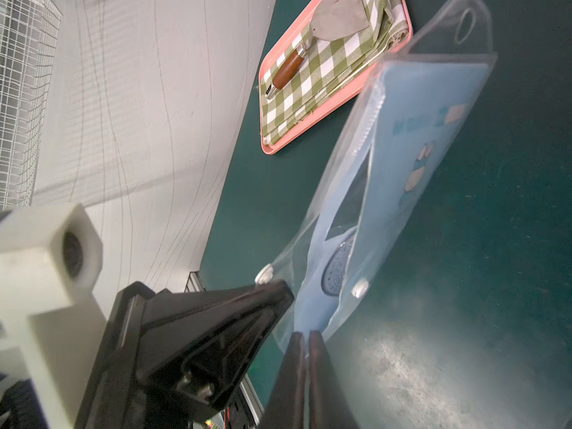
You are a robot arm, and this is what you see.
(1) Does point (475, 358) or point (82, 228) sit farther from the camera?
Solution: Point (475, 358)
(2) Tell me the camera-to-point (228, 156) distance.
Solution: About 618 mm
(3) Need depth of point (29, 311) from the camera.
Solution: About 89 mm
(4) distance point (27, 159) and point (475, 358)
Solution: About 665 mm
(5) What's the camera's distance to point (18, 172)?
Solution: About 423 mm
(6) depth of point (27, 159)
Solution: About 423 mm
